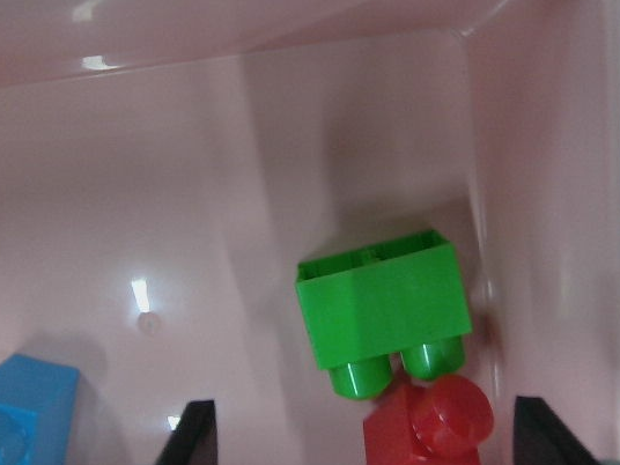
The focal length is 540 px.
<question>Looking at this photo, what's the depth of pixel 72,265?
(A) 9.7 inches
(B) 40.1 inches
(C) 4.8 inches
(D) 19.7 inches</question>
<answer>A</answer>
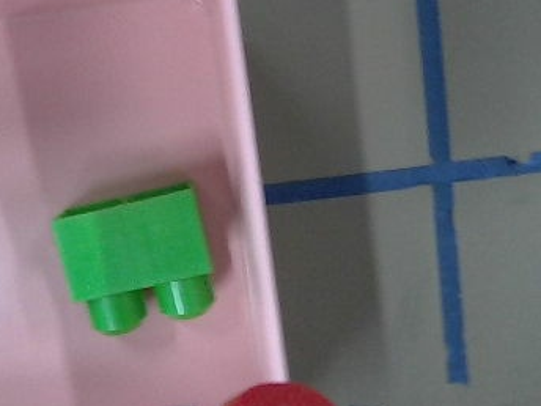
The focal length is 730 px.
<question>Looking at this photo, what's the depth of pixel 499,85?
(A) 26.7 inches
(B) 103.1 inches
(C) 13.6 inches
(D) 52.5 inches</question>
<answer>C</answer>
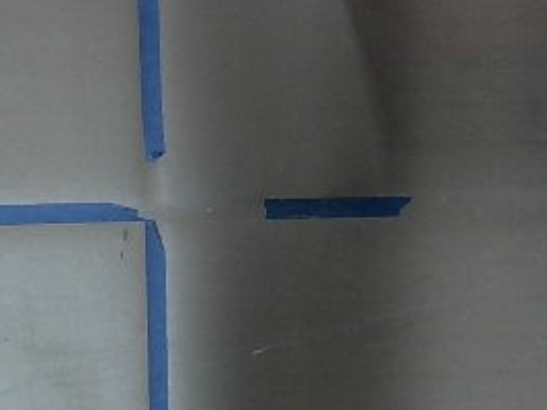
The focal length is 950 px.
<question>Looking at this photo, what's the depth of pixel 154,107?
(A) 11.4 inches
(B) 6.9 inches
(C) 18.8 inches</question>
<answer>C</answer>
